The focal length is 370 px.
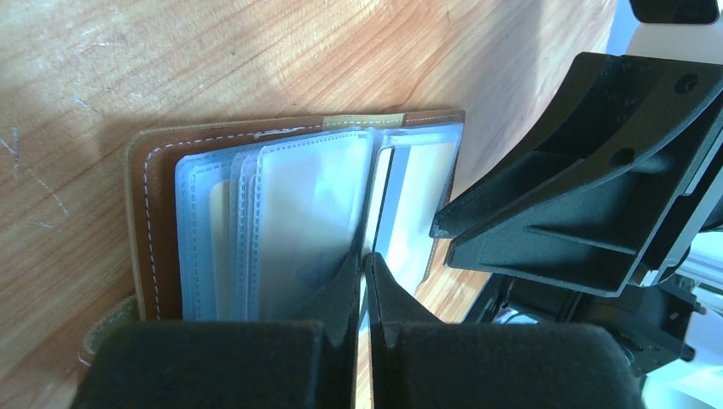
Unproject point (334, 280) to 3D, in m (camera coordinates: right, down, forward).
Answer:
(-0.009, 0.020, 0.103)

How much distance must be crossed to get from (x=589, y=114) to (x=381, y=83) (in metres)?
0.112

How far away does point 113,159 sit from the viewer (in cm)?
7.8

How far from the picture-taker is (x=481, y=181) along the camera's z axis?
0.184m

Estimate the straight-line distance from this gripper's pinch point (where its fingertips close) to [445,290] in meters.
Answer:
0.148

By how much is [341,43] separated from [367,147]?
34 mm

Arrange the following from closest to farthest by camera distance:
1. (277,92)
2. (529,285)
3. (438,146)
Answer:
1. (277,92)
2. (438,146)
3. (529,285)

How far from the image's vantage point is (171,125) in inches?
3.36

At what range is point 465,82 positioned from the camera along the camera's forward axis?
187mm

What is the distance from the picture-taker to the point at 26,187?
0.069m

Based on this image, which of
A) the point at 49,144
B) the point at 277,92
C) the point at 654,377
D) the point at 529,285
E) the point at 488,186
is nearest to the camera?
the point at 49,144

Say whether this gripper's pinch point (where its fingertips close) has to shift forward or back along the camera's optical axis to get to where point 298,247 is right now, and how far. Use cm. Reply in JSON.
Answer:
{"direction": "back", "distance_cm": 3.4}

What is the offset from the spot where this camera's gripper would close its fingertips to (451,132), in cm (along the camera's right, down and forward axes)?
(3.9, -5.4, 2.1)

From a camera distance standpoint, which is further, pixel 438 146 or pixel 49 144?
pixel 438 146

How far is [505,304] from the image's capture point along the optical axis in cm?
38.2

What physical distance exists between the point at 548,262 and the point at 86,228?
175 millimetres

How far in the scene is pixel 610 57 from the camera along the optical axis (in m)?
0.172

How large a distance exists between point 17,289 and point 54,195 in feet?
0.067

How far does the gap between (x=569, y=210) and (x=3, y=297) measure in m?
0.184

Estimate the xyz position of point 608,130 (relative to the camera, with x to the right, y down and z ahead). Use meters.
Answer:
(0.118, -0.038, 0.180)

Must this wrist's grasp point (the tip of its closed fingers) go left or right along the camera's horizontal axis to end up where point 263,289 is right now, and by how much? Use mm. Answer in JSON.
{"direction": "left", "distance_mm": 30}

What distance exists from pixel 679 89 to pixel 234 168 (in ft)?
0.546

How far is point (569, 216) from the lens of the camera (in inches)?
6.36

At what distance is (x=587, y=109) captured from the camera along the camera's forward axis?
178 millimetres

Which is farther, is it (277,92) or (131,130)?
(277,92)

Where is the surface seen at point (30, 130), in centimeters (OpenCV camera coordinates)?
(-6.2, -1.4, 6.6)

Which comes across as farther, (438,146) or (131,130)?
(438,146)
